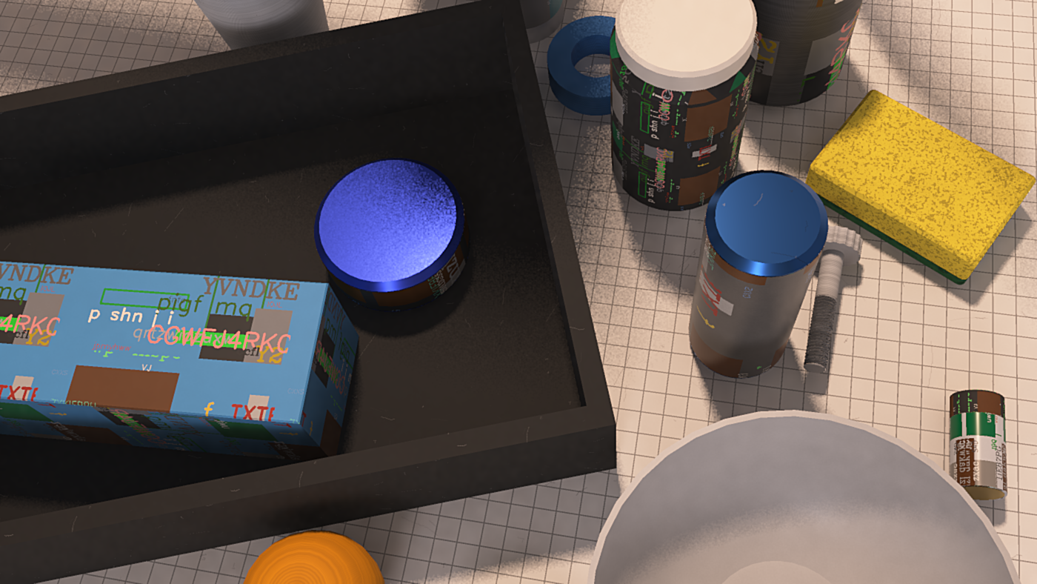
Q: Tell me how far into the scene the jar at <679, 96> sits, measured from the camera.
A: 0.514 meters from the camera.
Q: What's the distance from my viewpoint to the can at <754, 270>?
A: It's 0.453 meters away.
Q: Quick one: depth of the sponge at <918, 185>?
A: I'd estimate 0.579 meters.
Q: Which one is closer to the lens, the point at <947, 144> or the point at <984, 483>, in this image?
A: It's the point at <984, 483>.
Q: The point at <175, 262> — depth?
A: Somewhere near 0.628 meters.
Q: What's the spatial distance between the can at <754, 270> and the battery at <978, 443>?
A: approx 0.164 meters
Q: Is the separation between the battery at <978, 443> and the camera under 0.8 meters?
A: yes
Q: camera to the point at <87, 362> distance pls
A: That's 0.527 meters.
